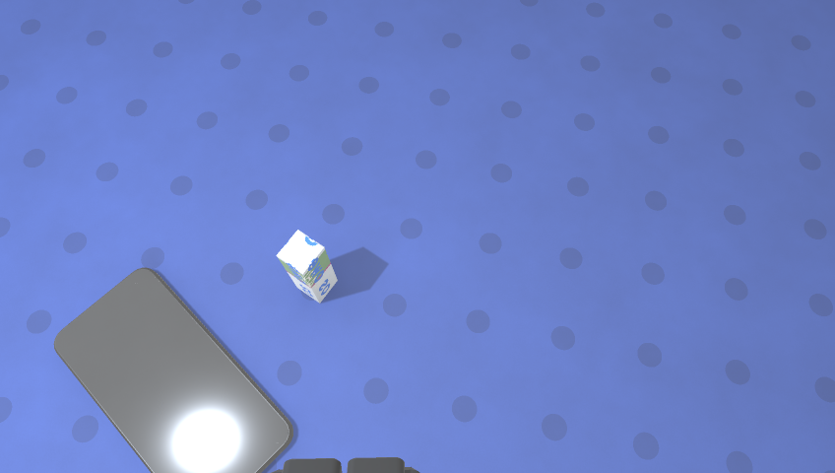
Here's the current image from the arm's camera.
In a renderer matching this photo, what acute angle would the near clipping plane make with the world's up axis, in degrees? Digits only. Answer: 68
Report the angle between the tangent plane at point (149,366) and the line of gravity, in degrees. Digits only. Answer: 90
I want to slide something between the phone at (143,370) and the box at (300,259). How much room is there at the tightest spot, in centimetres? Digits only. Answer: 6.1
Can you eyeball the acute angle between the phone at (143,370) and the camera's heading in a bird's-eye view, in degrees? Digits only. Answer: 48
